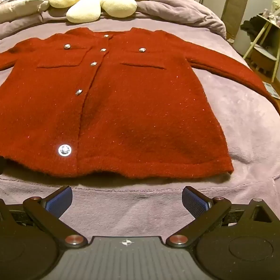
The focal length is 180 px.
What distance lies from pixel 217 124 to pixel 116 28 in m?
0.601

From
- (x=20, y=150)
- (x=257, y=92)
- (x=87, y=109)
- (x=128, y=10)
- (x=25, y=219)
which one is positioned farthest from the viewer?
(x=128, y=10)

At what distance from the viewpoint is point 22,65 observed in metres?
0.357

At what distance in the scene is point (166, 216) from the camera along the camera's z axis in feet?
0.744

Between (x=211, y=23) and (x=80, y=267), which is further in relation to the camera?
(x=211, y=23)

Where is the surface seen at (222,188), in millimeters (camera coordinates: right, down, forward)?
(130, 74, 247)

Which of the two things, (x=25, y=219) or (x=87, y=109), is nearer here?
(x=25, y=219)

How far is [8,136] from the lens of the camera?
0.814 feet

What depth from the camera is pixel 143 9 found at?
0.717 m

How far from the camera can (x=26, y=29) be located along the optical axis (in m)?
0.636

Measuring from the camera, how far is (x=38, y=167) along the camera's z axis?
0.219 m

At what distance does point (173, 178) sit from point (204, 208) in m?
0.164

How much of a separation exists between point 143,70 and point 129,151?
20.9 cm

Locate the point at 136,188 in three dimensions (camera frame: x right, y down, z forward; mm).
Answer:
(-5, 68, 243)

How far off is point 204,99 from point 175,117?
0.080 meters

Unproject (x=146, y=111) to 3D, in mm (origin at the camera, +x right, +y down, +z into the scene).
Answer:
(11, -48, 296)

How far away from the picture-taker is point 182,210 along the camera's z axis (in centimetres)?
23.4

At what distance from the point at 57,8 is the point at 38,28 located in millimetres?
153

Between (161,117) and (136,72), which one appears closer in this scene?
(161,117)

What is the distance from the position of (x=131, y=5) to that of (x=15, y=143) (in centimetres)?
78.1

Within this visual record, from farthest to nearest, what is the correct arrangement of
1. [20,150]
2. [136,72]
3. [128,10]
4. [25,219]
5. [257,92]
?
[128,10], [257,92], [136,72], [20,150], [25,219]

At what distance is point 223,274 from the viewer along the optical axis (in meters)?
0.036

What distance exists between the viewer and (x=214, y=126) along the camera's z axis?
0.284 metres
